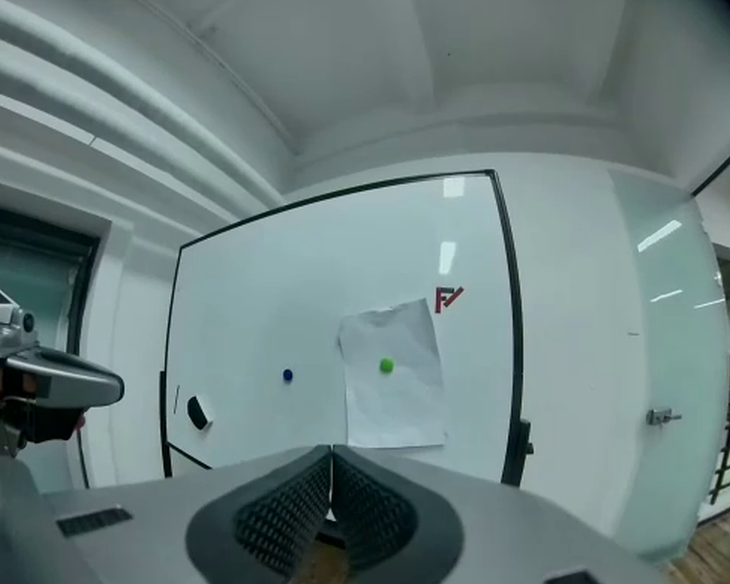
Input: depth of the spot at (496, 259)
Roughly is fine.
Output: 47 centimeters.
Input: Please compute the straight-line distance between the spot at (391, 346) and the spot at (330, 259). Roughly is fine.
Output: 27 centimeters.
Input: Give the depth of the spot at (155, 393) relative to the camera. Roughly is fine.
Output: 73 centimeters.
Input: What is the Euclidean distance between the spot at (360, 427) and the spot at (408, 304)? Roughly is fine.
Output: 29 centimeters.
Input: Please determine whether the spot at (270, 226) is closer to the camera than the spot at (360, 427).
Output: No.
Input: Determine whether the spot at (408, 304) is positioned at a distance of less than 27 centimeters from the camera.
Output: No.
